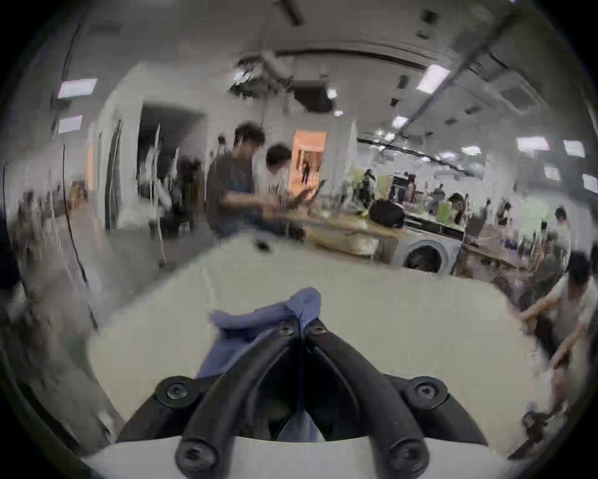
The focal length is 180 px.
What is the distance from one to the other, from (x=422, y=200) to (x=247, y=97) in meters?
5.615

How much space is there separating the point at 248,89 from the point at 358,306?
612.2 centimetres

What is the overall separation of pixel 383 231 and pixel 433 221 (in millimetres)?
446

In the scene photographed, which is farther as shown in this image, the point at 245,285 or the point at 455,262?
the point at 455,262

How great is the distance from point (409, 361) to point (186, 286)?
94.8 cm

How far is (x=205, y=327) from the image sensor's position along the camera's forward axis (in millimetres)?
515

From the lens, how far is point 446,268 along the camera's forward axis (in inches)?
45.75

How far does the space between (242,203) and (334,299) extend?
3.068 feet

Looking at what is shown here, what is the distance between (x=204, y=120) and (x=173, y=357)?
505.8cm

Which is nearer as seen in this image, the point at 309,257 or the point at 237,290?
the point at 237,290

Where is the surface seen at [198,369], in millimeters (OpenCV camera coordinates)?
(-287, 366, 361)

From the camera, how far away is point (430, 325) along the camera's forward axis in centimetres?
53.9

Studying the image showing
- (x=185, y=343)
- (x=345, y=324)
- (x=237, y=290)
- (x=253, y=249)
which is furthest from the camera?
(x=253, y=249)

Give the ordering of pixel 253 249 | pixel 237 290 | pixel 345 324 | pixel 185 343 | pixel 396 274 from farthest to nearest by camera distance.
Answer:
pixel 253 249
pixel 396 274
pixel 237 290
pixel 345 324
pixel 185 343

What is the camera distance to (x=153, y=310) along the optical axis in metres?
0.521

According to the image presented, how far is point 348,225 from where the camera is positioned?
1231 millimetres

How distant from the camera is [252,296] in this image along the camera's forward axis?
0.709 meters

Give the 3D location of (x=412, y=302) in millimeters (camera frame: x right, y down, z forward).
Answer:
(533, 296, 698)

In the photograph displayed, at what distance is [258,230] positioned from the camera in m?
1.428

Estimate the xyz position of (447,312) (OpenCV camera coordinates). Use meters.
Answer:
(0.692, 0.341, 0.594)

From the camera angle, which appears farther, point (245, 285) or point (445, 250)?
point (445, 250)

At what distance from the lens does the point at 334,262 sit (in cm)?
108.6

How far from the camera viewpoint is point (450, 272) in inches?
45.25
